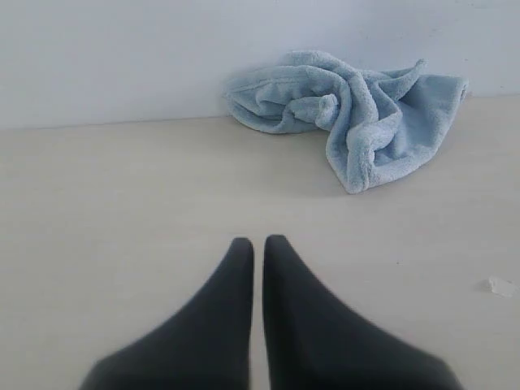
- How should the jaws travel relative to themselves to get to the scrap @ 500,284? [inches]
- Travel 7.9in right, 5.2in down and 7.3in forward.
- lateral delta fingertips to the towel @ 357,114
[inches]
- Approximately 4.6in right.
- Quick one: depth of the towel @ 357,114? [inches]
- The depth is 18.8in.
